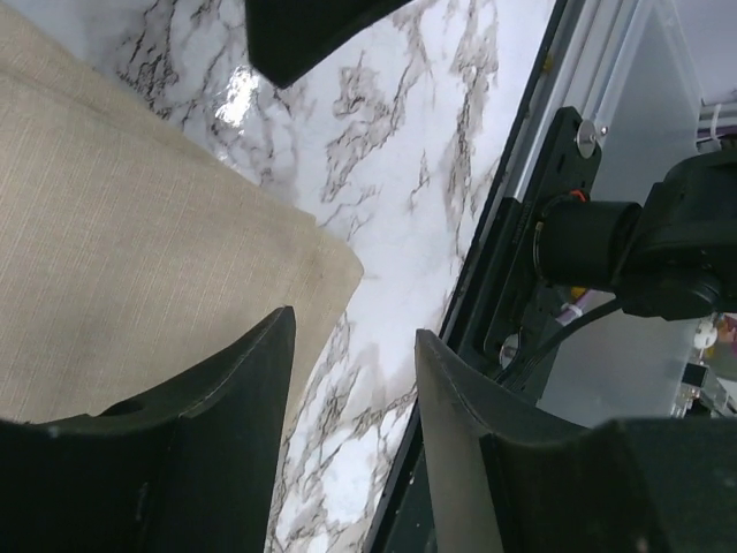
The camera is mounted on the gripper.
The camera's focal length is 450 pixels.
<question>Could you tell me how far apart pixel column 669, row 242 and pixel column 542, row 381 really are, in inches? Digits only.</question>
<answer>7.1</answer>
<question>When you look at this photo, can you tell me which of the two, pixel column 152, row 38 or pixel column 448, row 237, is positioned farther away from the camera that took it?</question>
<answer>pixel column 448, row 237</answer>
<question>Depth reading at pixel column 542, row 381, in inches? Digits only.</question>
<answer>15.0</answer>
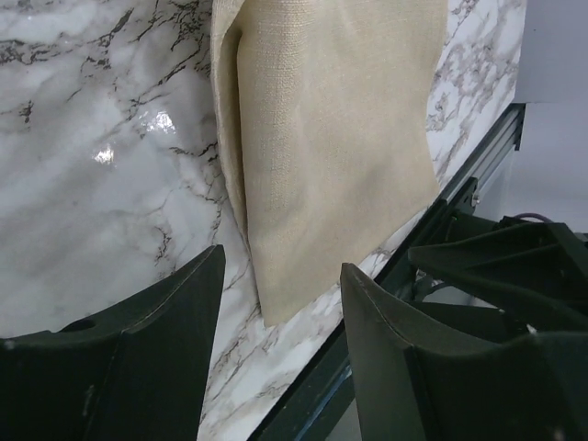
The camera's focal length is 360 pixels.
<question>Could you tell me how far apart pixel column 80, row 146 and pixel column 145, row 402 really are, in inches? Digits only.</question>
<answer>4.6</answer>
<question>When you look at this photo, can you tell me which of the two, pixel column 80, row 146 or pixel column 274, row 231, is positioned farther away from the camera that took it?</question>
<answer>pixel column 274, row 231</answer>
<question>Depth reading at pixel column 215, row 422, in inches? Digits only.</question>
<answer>10.5</answer>
